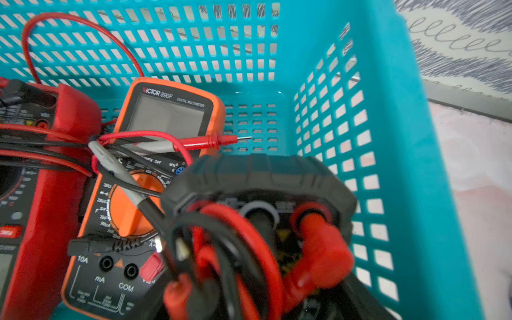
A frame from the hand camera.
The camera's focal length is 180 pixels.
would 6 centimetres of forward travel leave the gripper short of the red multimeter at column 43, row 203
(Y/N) N.
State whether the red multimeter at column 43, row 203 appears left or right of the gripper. Left.
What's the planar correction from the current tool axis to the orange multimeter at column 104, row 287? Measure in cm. Left 10.5 centimetres and down 4.5 centimetres.
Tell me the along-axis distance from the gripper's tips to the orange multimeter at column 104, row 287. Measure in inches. 0.4 inches.
